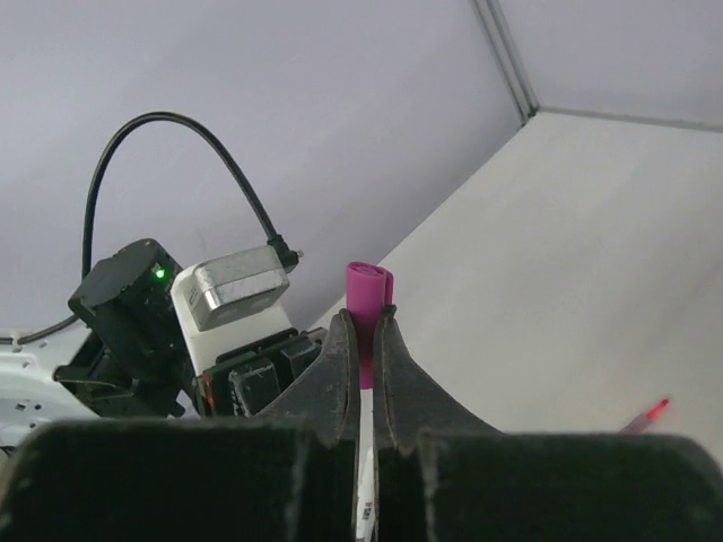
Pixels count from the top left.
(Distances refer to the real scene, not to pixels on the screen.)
Q1. Now find how far the spot at pixel (650, 479) is from the spot at pixel (400, 98).
A1. 85.0 cm

Q2. The spot at pixel (400, 98) is how far from the camera?
A2. 82.3 cm

Q3. Tell me the distance between the spot at pixel (116, 163) and the spot at pixel (385, 22).
A3. 45.8 cm

Q4. Figure out whether the spot at pixel (573, 167) or the spot at pixel (515, 359) is nearer the camera.
A4. the spot at pixel (515, 359)

Q5. Need to know the nearer one: the spot at pixel (49, 182) or the spot at pixel (650, 479).
A5. the spot at pixel (650, 479)

Q6. depth from camera for the spot at pixel (116, 163)
A6. 68.2 cm

Q7. Roughly how far is the spot at pixel (573, 167) from the spot at pixel (49, 182) in the actual scene?
A7. 74.2 cm

Q8. Please tell me the depth of the spot at pixel (385, 22) as seen from the camera.
A8. 76.7 cm

